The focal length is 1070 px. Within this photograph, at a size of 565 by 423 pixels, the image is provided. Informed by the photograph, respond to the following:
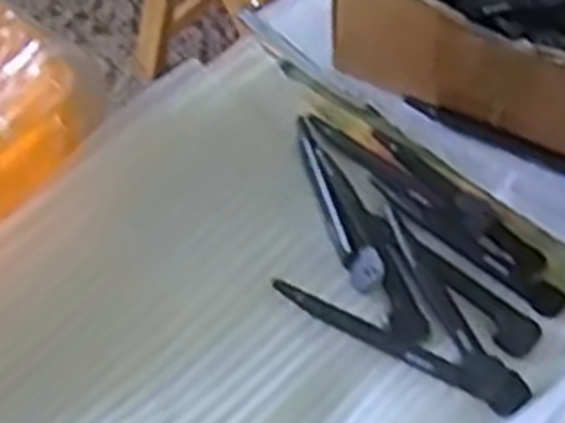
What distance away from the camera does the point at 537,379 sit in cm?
41.6

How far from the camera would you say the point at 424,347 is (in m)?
0.424

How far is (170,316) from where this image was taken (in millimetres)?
429

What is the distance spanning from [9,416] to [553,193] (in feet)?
0.795

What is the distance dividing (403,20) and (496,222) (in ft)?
0.315

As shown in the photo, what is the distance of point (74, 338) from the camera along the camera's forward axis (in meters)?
0.420

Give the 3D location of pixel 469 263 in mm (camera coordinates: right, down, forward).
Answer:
(77, 21, 446)

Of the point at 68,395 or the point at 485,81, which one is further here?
the point at 485,81

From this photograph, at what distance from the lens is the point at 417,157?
1.594 ft

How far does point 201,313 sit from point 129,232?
0.151 feet

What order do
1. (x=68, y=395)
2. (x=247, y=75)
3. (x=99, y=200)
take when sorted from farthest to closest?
1. (x=247, y=75)
2. (x=99, y=200)
3. (x=68, y=395)

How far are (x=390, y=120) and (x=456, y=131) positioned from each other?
0.032 meters

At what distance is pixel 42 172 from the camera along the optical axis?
45.7 cm

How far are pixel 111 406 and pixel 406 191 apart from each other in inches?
6.19

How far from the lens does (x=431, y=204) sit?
467 mm

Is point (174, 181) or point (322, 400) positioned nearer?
point (322, 400)

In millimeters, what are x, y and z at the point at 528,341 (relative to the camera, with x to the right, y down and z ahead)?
(97, 51, 425)

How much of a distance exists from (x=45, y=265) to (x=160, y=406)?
0.074 m

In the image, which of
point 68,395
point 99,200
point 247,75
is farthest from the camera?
point 247,75

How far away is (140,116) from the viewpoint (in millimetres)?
468

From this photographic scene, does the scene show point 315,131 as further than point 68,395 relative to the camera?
Yes

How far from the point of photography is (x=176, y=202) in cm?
45.6

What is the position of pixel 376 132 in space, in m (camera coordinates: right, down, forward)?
(0.043, -0.036, 0.493)
